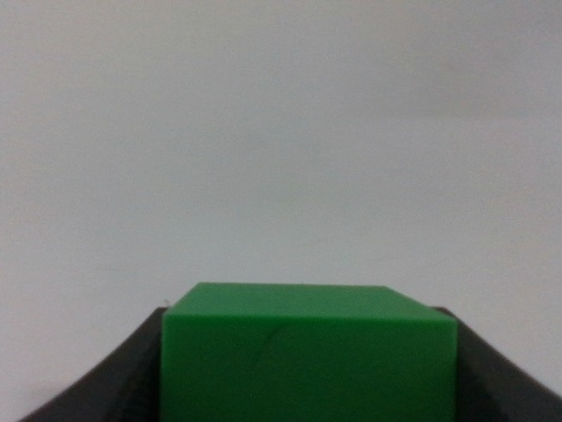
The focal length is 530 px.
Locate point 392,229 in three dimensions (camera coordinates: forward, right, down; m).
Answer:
(0.300, 0.063, 0.010)

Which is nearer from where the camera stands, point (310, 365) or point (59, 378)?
point (310, 365)

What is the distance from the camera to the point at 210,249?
0.290m

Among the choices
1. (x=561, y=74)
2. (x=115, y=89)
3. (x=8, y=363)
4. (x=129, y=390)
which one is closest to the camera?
(x=129, y=390)

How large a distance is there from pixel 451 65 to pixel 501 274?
4.92 inches

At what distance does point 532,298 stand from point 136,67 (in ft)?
0.843

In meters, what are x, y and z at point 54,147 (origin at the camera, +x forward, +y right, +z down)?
(0.288, -0.124, -0.035)

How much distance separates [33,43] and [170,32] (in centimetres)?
7.6

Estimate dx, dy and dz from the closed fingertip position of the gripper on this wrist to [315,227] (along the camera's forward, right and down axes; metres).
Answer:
(0.178, 0.016, -0.022)

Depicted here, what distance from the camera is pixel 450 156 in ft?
1.014

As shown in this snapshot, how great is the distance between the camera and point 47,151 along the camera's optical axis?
28.7 centimetres

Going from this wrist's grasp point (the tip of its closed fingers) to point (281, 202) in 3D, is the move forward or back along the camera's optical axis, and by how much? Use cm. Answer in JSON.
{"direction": "forward", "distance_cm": 17.8}

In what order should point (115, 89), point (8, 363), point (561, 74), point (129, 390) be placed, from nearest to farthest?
point (129, 390)
point (8, 363)
point (115, 89)
point (561, 74)

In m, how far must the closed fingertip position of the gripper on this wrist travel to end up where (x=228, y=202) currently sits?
0.182

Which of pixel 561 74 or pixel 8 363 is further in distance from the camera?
pixel 561 74

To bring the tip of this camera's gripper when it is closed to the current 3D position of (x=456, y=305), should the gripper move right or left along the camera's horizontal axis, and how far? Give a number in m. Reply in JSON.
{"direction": "right", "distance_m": 0.093}

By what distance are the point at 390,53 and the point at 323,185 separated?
8.9cm

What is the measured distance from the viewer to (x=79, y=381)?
0.274ft

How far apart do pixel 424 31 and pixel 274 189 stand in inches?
5.16

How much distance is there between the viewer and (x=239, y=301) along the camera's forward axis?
0.143 metres

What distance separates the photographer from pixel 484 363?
0.092m

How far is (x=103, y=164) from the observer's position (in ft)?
0.950

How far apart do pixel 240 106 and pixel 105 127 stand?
0.249 feet

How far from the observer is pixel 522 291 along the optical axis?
302mm

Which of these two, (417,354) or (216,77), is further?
(216,77)

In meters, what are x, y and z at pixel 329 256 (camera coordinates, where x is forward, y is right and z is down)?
(0.295, 0.027, 0.025)

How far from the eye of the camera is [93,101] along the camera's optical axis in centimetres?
29.3
